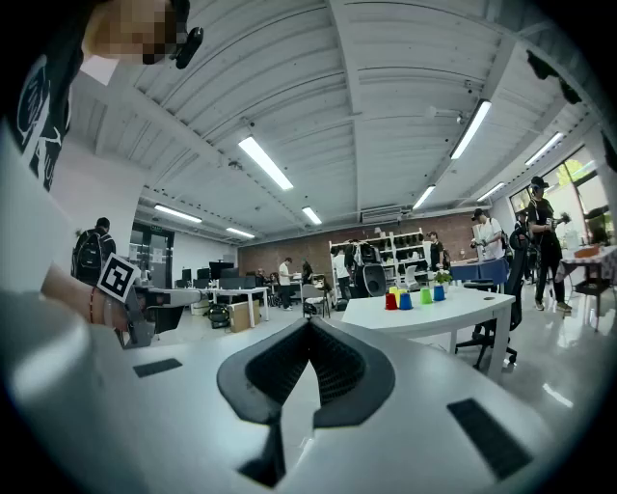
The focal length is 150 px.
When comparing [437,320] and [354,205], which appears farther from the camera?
[354,205]

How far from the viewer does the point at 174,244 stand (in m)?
4.03

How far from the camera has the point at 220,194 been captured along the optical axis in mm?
2979

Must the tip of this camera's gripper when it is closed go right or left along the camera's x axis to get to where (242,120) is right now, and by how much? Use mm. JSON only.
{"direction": "left", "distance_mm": 844}

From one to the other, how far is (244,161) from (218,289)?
271.4cm

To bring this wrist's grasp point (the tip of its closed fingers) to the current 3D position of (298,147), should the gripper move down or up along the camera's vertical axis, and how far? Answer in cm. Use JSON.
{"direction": "up", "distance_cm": 164.2}

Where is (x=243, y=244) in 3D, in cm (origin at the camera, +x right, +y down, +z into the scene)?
(-260.0, -12.1, 551.1)

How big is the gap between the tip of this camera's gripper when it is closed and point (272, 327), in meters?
3.03

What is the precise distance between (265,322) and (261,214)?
120.26 inches

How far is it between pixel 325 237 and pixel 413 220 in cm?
310.7

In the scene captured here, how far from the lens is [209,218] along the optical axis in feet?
12.54

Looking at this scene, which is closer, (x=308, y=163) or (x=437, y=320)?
(x=437, y=320)

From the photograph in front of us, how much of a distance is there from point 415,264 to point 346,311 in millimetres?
4299

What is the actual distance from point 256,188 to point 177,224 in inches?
134.45

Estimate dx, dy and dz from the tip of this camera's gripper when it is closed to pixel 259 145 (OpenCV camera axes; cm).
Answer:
(-58.1, -127.8, 138.5)

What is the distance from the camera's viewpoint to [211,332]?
88.42 inches

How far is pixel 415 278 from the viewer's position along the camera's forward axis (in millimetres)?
3797

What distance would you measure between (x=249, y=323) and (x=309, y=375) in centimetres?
190.7

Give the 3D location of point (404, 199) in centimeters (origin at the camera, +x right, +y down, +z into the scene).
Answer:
(294.7, -149.7, 393.5)

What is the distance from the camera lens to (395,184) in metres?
3.18

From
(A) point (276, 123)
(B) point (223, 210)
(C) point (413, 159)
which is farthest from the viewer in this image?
(B) point (223, 210)

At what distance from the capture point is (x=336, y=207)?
4.40 m

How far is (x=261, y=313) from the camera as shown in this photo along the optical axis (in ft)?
12.12

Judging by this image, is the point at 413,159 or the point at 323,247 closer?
the point at 413,159

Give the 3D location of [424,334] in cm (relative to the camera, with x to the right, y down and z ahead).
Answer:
(43.2, 32.4, 41.3)

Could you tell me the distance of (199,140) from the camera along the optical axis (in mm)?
1468

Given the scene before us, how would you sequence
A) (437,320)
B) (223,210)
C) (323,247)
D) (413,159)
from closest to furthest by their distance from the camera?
(437,320)
(413,159)
(223,210)
(323,247)
